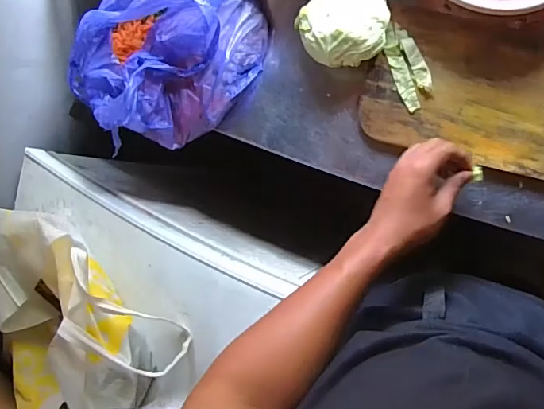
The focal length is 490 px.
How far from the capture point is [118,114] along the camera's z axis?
0.59m

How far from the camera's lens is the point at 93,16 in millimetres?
611

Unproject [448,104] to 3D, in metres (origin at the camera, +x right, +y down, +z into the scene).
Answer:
(0.213, -0.120, 0.554)

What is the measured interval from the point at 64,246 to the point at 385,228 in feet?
1.30

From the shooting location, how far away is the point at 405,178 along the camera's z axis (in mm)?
495

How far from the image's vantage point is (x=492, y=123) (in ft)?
1.75

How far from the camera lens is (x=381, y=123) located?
0.59 meters

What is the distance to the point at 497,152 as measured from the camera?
534mm

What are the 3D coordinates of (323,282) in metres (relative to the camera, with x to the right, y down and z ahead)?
(0.048, 0.076, 0.478)

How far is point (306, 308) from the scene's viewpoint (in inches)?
17.92

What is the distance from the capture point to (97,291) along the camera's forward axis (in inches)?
24.82

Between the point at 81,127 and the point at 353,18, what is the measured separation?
0.60 metres

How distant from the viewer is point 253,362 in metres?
0.42

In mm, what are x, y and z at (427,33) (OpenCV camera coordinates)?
(192, -215, 564)
